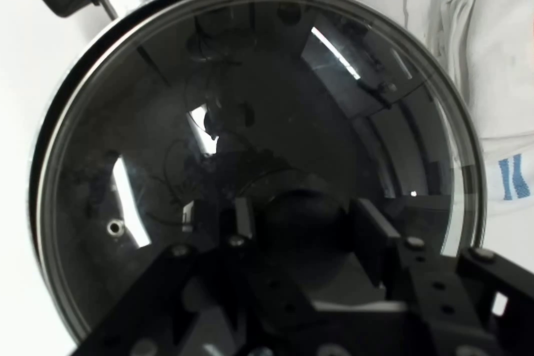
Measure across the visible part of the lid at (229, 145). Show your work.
True size ≈ 23.5 cm
Opposite edges: (37, 189), (456, 94)
Apparent size = √((456 − 37)² + (189 − 94)²) = 430 px
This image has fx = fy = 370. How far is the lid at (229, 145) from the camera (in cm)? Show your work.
Depth = focal length × true size / apparent size = 370 × 23.5 / 430 = 20.2 cm
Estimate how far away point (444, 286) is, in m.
0.097
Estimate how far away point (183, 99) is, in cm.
20.3
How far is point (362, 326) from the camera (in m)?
0.091
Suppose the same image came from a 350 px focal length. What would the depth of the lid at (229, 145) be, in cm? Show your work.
Depth = focal length × true size / apparent size = 350 × 23.5 / 430 = 19.1 cm
